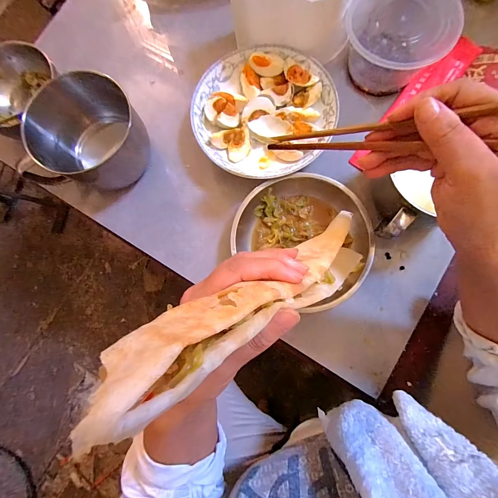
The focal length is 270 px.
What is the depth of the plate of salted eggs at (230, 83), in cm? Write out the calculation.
Edges: (190, 112), (339, 112)
Physical size ≈ 22.9 cm
Apparent size = 339 - 190 = 149 px
Distance from the camera = focal length · physical size / apparent size = 270 · 22.9 / 149 = 41.5 cm
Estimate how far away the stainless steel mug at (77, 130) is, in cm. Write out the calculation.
Edges: (20, 133), (148, 134)
Physical size ≈ 18.5 cm
Apparent size = √((148 - 20)² + (134 - 133)²) = 128 px
Distance from the camera = focal length · physical size / apparent size = 270 · 18.5 / 128 = 39.0 cm
